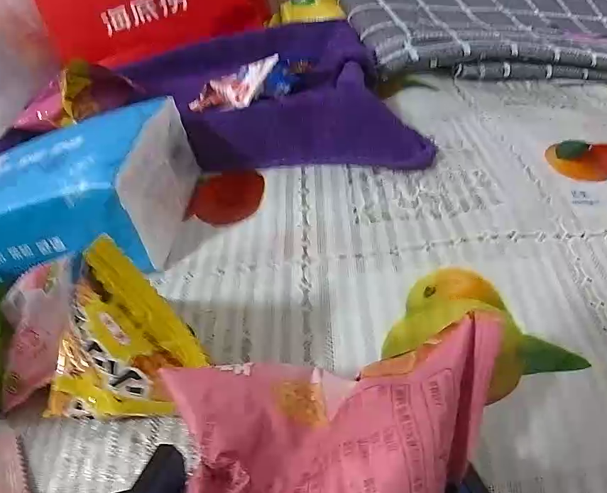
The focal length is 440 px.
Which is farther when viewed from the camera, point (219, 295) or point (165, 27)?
point (165, 27)

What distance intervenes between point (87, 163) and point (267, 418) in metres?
0.150

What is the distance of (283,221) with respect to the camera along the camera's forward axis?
21.7 centimetres

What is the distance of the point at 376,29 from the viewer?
0.332 meters

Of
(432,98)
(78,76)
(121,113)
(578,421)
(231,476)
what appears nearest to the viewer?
(231,476)

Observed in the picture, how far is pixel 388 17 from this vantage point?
1.114 feet

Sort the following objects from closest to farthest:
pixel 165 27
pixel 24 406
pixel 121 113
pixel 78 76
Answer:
pixel 24 406 → pixel 121 113 → pixel 78 76 → pixel 165 27

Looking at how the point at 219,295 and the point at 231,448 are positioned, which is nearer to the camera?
the point at 231,448

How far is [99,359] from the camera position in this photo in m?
0.123

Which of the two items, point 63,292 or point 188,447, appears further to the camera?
point 63,292

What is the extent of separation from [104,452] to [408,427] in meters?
0.114

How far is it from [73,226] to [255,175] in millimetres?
106

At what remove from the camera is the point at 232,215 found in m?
0.229

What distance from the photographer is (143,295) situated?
4.63 inches

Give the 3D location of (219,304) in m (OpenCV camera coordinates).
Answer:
(-0.036, 0.024, 0.183)

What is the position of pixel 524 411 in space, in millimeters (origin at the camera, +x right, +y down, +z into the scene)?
(73, 51, 123)

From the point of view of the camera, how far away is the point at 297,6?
16.13 inches

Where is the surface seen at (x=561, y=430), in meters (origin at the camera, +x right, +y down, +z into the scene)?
(0.085, 0.056, 0.115)

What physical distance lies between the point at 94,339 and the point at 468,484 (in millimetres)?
111

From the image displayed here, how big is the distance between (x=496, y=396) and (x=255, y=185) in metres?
0.169

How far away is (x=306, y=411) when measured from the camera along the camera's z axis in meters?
0.101

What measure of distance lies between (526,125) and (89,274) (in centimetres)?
26.8

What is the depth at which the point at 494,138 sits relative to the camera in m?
0.249
